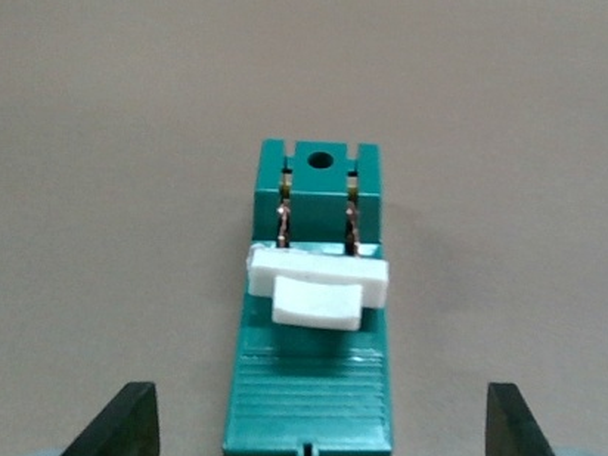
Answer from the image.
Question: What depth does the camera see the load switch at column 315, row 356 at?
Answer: 16.2cm

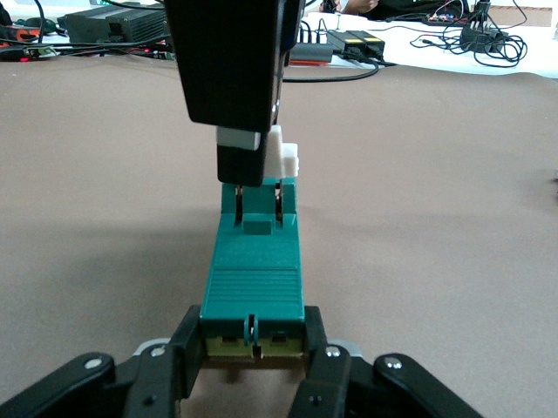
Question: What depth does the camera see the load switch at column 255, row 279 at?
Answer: 15.1cm

